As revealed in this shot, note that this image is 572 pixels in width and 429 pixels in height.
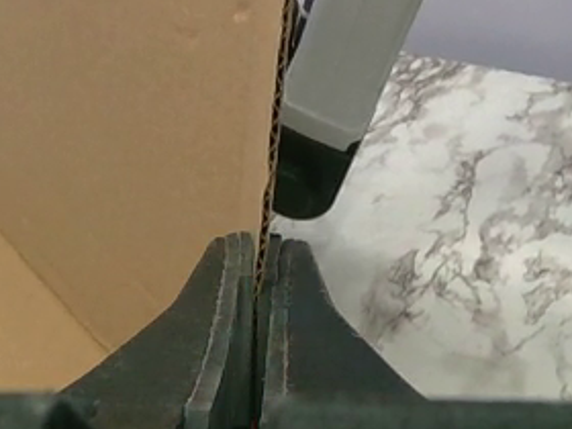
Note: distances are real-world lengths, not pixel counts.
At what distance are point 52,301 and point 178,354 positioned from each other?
0.648 ft

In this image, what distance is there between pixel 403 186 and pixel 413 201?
0.068 feet

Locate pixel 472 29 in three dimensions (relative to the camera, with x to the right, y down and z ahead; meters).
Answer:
(0.192, -0.190, 0.807)

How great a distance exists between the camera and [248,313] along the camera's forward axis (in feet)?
0.380

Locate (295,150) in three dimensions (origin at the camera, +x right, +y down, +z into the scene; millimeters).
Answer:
(6, -39, 478)

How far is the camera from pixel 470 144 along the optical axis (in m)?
0.687

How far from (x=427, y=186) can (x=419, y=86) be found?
171mm

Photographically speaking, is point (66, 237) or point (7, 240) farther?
point (7, 240)

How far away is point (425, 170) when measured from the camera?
2.167 feet

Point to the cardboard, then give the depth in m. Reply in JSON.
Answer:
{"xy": [121, 5], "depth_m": 0.208}

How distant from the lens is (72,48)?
0.769 ft

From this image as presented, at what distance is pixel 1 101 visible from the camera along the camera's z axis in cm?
28.9

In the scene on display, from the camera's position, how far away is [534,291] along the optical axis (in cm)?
53.9

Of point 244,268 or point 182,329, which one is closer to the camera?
point 182,329

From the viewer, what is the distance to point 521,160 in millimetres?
662

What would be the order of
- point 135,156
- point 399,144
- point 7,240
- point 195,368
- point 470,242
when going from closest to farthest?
1. point 195,368
2. point 135,156
3. point 7,240
4. point 470,242
5. point 399,144

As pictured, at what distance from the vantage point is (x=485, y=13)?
0.792 metres

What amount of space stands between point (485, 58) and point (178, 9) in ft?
2.238
